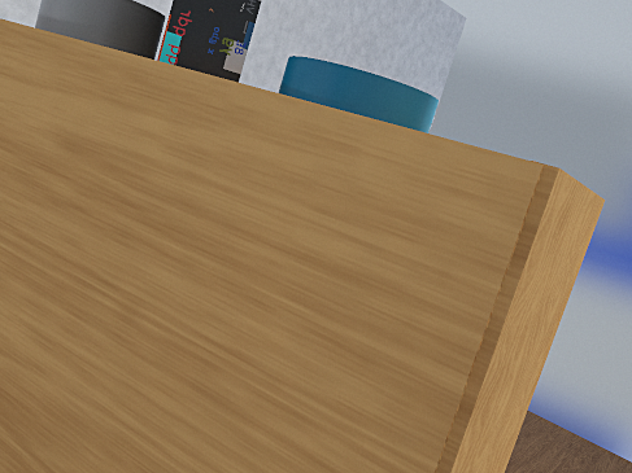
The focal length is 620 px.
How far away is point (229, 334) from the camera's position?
12.91 inches

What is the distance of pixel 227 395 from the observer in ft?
1.076

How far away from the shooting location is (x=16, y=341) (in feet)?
1.348

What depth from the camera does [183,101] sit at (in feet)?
1.127

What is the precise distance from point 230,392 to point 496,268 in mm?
152

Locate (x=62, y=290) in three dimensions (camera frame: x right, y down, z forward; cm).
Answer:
(-16.0, 3.4, 38.9)

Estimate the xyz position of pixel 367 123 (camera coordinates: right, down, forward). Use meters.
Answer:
(0.024, -0.053, 0.291)

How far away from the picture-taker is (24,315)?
0.407 metres

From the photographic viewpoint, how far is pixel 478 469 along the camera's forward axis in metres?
0.354

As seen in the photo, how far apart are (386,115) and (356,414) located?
15.1cm

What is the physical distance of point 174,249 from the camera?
13.62 inches

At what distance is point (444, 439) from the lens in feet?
0.898

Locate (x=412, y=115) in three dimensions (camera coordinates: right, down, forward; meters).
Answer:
(0.052, -0.065, 0.336)

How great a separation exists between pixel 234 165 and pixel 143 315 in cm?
10.5

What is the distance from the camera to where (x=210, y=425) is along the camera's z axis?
333 millimetres
